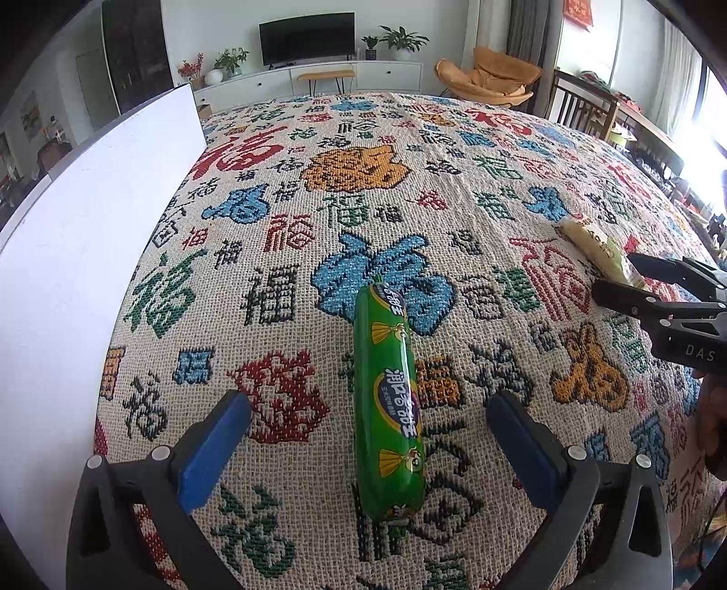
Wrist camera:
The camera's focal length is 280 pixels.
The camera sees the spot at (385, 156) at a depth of 23.2 cm.
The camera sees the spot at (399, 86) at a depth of 195.7 cm.
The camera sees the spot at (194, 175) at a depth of 23.3 cm.
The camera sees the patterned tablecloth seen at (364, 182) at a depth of 20.5 cm.
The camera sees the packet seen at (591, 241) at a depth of 15.6 cm.
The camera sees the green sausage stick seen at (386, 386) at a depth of 9.4 cm.
